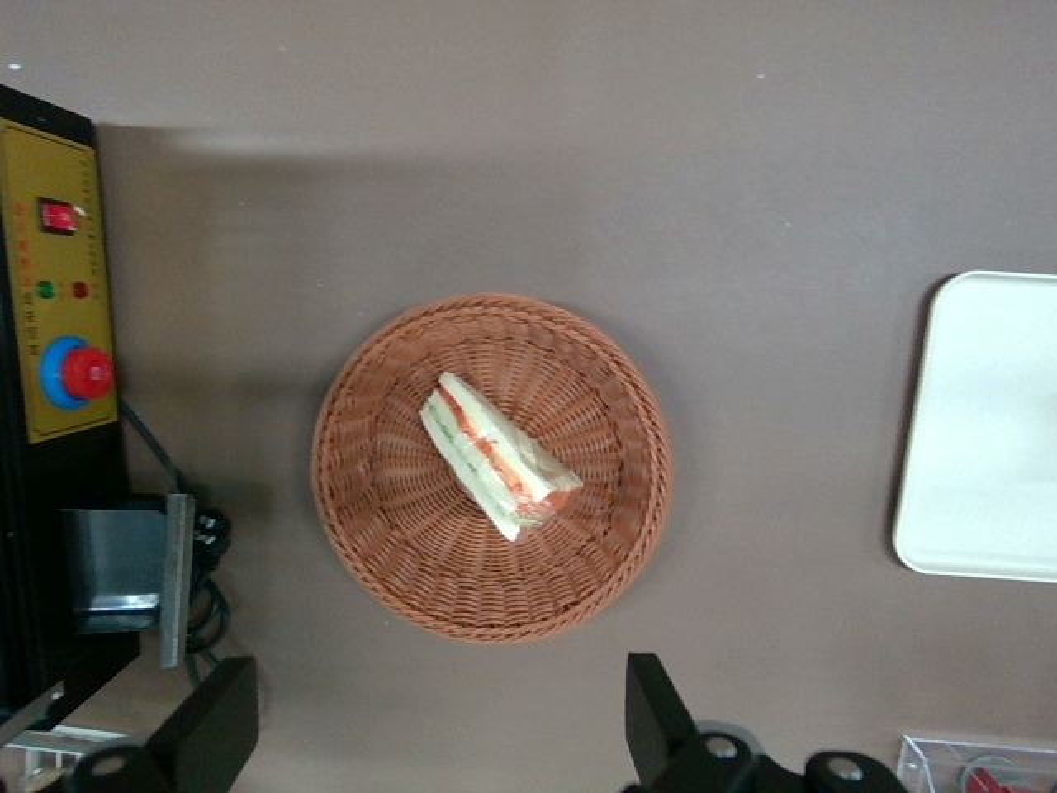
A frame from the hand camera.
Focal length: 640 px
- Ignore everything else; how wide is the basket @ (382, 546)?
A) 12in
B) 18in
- A
